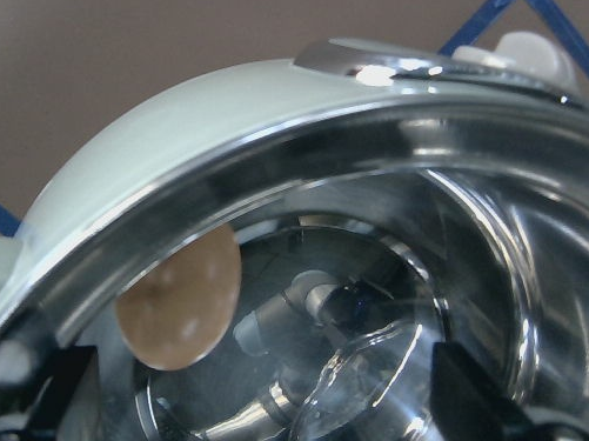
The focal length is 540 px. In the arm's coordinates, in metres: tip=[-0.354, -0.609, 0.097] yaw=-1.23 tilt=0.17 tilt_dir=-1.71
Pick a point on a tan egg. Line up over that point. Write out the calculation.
Tan egg: pixel (174, 314)
Where the gripper would land: (214, 248)
Offset right in the image ≈ -0.024 m
Offset up in the image ≈ 0.007 m (as if seen from straight overhead; perspective puts the point's pixel below the landing spot)
Image right, in the arm's axes = (cos(yaw), sin(yaw)) = (cos(-1.23), sin(-1.23)) = (0.334, -0.942)
Image up, in the arm's axes = (-sin(yaw), cos(yaw)) = (0.942, 0.334)
Move = offset right * image right + offset up * image up = -0.024 * (0.334, -0.942) + 0.007 * (0.942, 0.334) = (-0.001, 0.025) m
Goal = tip + move = (-0.354, -0.609) + (-0.001, 0.025) = (-0.355, -0.584) m
Length of the move = sqrt((-0.001)^2 + 0.025^2) = 0.025 m
Lined up before moving (within 0.02 m)? 0.025 >= 0.02, so no
